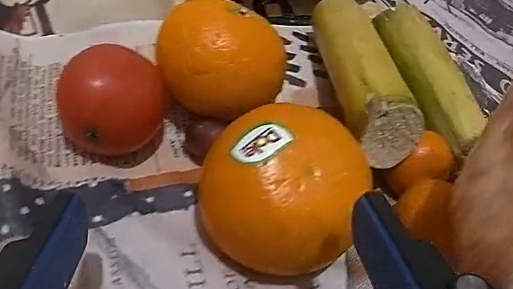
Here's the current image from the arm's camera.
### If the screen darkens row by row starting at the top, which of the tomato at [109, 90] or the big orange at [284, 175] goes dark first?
the tomato

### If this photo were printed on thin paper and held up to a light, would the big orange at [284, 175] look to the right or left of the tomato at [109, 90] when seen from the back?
left

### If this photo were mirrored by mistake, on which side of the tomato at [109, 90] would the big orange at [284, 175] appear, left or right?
left

